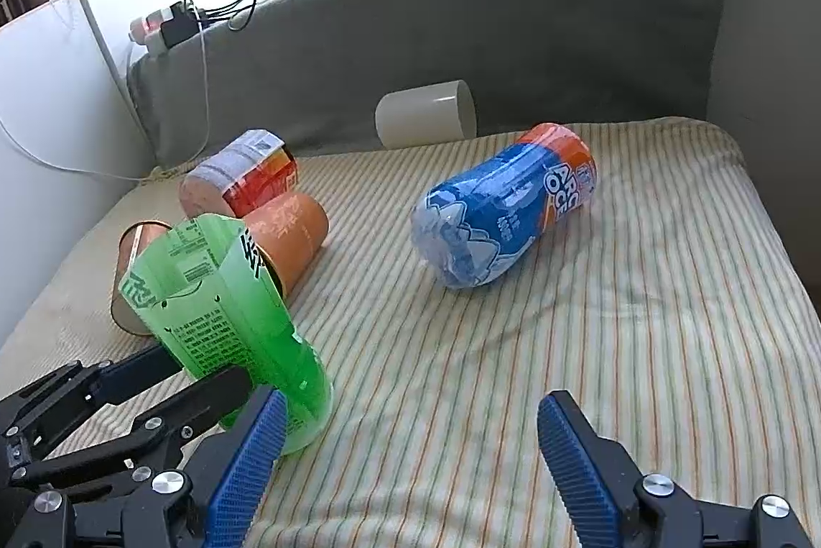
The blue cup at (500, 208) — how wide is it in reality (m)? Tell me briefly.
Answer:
0.057 m wide.
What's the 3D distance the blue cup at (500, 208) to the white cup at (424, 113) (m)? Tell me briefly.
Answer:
They're about 0.232 m apart.
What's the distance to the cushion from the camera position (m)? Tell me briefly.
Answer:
Roughly 0.218 m.
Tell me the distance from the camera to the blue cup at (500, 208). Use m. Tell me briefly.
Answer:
The blue cup at (500, 208) sits about 0.241 m away.
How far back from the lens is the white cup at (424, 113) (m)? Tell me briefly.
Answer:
It's roughly 0.430 m from the lens.
